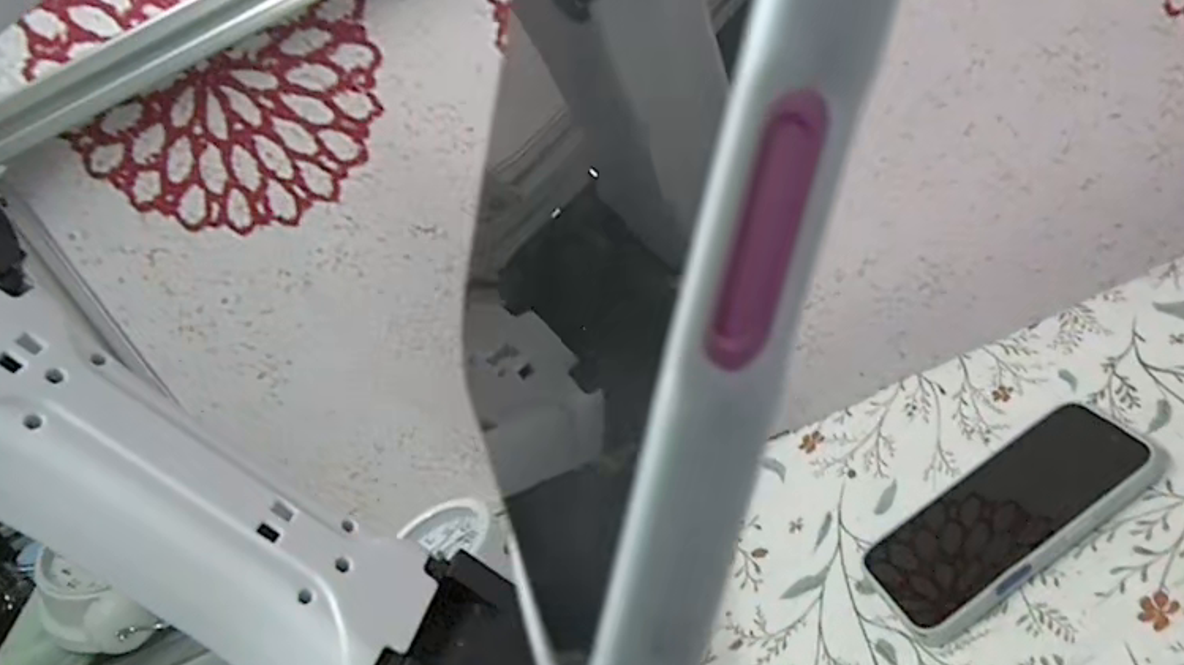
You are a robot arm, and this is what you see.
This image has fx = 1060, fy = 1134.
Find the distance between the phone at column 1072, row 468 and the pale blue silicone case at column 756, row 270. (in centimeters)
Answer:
50.1
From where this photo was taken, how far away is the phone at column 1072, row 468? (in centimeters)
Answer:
54.9
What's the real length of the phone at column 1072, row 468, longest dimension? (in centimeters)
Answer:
14.7
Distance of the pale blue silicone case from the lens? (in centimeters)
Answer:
8.9
